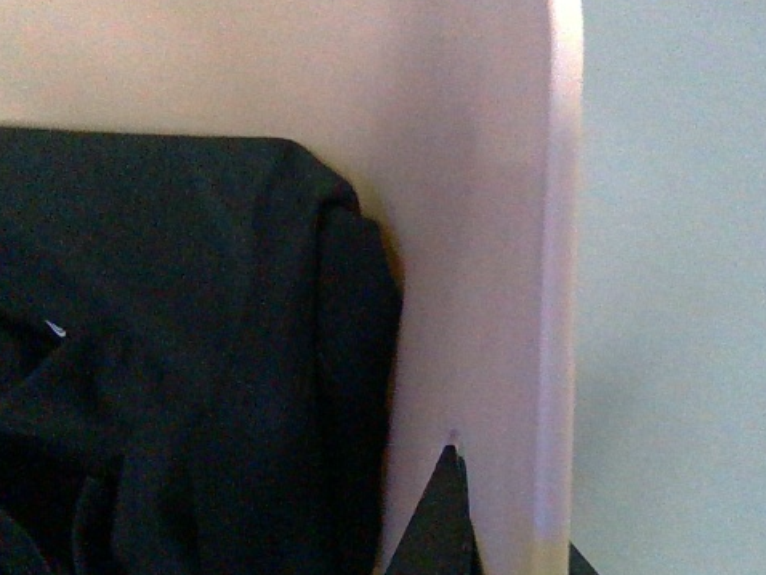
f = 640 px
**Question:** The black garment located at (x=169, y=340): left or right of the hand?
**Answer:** Left.

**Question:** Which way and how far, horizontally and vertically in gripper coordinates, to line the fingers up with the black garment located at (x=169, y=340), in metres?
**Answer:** 0.077 m to the left, then 0.031 m down.

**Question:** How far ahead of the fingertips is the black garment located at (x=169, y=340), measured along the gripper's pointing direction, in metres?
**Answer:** 0.086 m.

